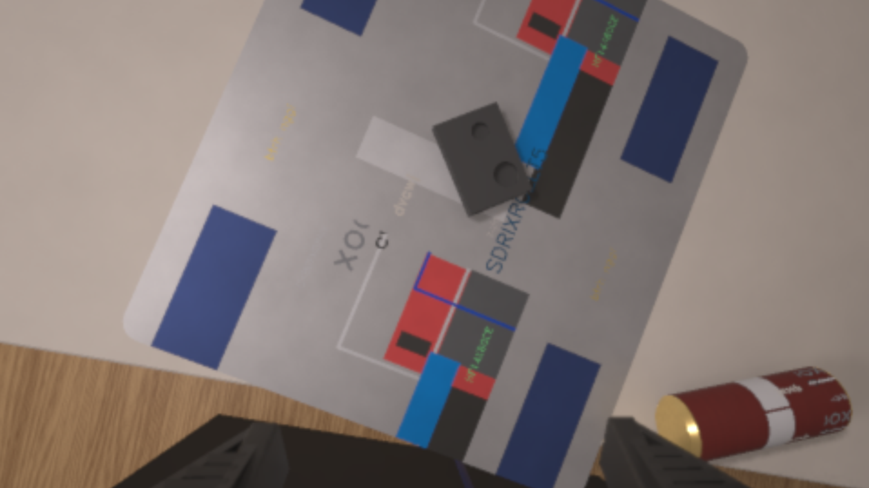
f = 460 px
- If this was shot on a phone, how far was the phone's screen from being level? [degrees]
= 8
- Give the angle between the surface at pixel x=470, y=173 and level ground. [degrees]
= 0
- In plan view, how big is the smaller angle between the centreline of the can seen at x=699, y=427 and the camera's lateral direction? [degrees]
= 9
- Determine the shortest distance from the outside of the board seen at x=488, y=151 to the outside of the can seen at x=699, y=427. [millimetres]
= 193
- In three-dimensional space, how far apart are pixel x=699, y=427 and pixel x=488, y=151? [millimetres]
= 256
